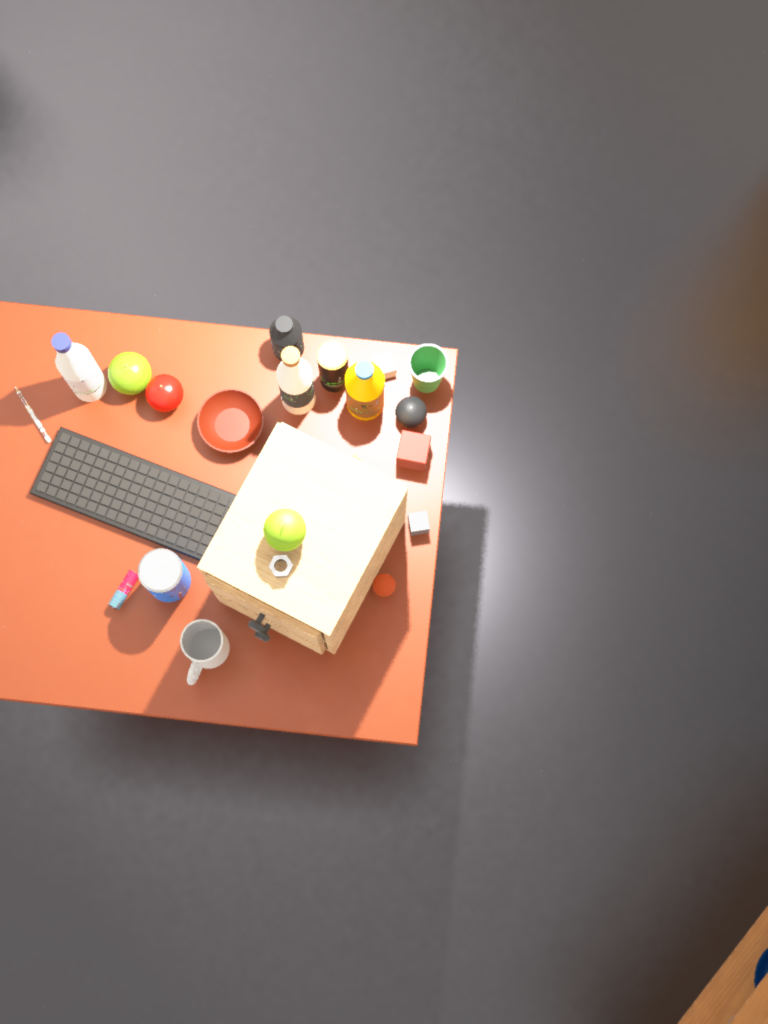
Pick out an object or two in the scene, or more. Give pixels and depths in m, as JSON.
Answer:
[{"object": "bottle", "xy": [295, 382], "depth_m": 2.256}]

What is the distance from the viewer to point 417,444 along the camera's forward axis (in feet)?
7.686

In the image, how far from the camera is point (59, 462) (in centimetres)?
237.3

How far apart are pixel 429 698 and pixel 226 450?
0.981 m

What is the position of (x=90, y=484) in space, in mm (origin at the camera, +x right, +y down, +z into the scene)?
(-512, -48, 2361)

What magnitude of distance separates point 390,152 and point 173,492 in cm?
140.4

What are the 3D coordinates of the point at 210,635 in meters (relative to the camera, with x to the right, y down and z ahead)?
(-0.297, 0.211, 2.316)

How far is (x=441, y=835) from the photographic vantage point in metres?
3.025

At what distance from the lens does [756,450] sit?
10.584ft

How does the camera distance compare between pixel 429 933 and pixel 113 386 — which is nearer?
pixel 113 386

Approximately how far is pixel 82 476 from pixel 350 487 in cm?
52.8

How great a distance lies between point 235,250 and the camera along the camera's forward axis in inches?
131.30

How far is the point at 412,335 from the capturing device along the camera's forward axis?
10.785 ft

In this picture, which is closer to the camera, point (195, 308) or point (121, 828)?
point (121, 828)

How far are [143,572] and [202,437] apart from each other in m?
0.277

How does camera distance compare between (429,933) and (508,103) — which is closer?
(429,933)

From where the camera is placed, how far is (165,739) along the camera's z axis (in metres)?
3.070

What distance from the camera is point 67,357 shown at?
2227mm
